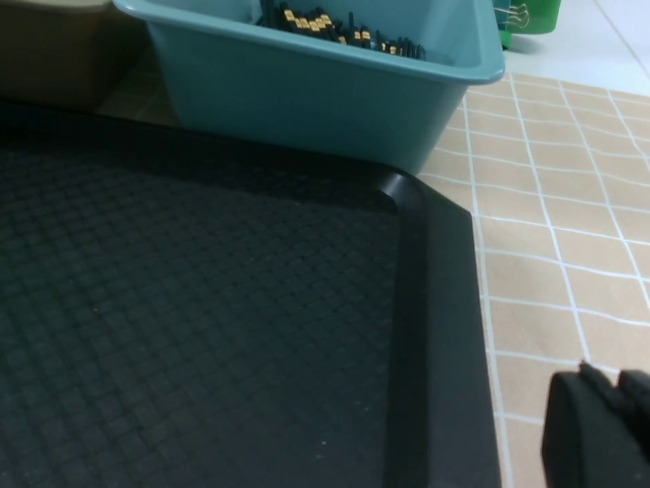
Operator: From where this photo was taken, how far away is the blue box at x=311, y=88?
(1) 1.308 meters
(2) 0.340 meters
(3) 0.666 meters
Robot: 2
Operator: What's the z-distance of the brown table at x=607, y=237 from the camera?
(1) 3.674 meters
(2) 0.786 meters
(3) 1.699 meters
(4) 0.363 meters
Robot: 4
Operator: Between the spot at pixel x=62, y=287 and the spot at pixel x=378, y=27, what's closest to the camera?
(1) the spot at pixel x=378, y=27
(2) the spot at pixel x=62, y=287
Robot: 2
Operator: Estimate the distance from the camera to the spot at pixel x=263, y=455.
(1) 0.512 meters
(2) 0.233 meters
Robot: 2
Operator: Which of the spot at pixel x=475, y=59 and the spot at pixel x=481, y=407 is at the greater distance from the camera?
(1) the spot at pixel x=481, y=407
(2) the spot at pixel x=475, y=59
Robot: 2
Operator: What is the depth value of the spot at pixel x=62, y=131?
(1) 0.383 meters
(2) 0.091 meters
(3) 0.187 meters
(4) 0.045 meters
Robot: 1
